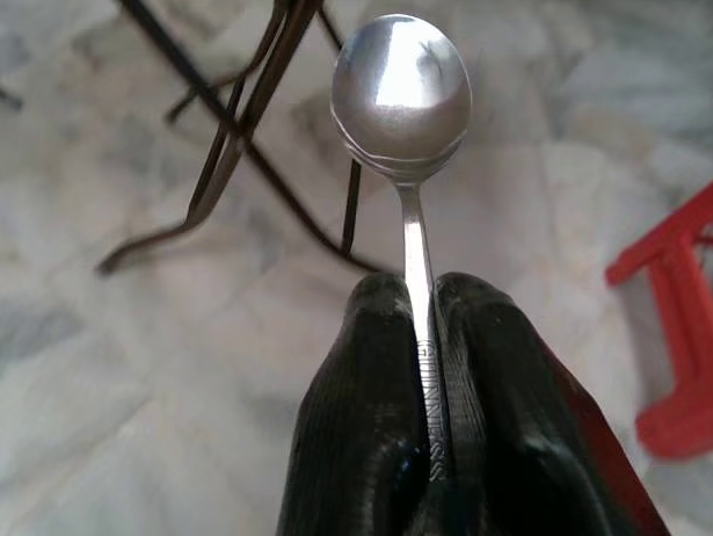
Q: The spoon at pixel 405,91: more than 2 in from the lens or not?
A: Yep
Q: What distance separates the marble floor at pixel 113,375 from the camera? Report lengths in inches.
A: 29.1
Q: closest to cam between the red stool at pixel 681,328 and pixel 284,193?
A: pixel 284,193
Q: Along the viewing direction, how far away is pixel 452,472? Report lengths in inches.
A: 2.6
